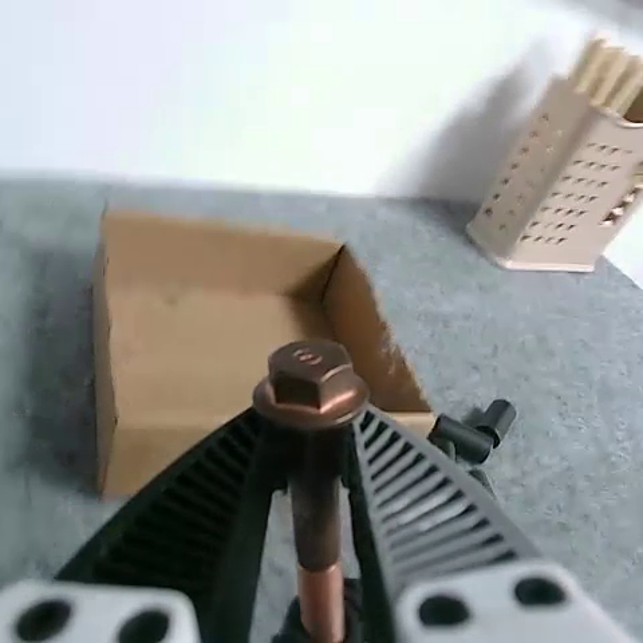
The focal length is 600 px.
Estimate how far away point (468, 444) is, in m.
0.354
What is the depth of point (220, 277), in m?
0.392
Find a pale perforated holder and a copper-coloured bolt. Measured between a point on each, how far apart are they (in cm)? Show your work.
Pale perforated holder: at (587, 174), depth ~ 52.3 cm
Copper-coloured bolt: at (312, 442), depth ~ 11.1 cm
Difference across the image ~ 26.9 cm
Depth difference = 52.3 - 11.1 = 41.2 cm
Straight-line distance = sqrt(difference across the image**2 + depth difference**2) = sqrt(26.9**2 + 41.2**2) = 49.2 cm
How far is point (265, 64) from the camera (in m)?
0.446
